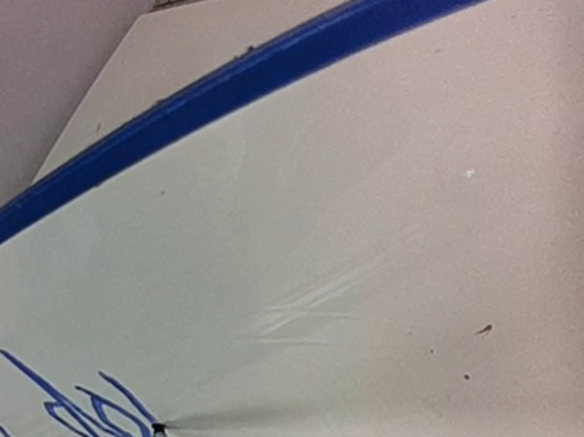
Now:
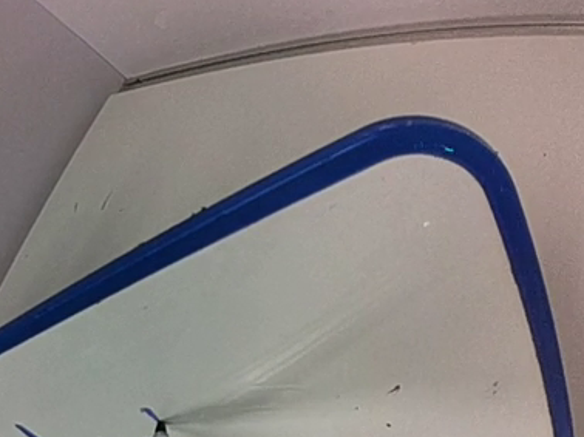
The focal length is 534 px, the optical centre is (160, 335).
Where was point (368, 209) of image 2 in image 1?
[487, 56]
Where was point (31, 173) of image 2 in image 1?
[53, 94]
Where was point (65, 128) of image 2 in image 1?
[90, 49]
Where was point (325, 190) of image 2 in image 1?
[427, 21]
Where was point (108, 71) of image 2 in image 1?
out of view
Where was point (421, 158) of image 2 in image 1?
out of view
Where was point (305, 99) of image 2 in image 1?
hidden
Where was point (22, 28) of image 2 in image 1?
out of view
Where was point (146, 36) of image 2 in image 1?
out of view
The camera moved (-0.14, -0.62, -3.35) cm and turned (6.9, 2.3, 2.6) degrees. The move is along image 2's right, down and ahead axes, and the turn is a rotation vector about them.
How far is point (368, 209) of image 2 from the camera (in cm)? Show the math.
Same point in image 1: (487, 56)
Lens distortion: too large to triangulate
Depth by eye ≈ 8.8 cm
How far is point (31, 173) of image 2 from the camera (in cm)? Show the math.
Same point in image 1: (53, 94)
Lens distortion: too large to triangulate
Depth by eye ≈ 70.4 cm
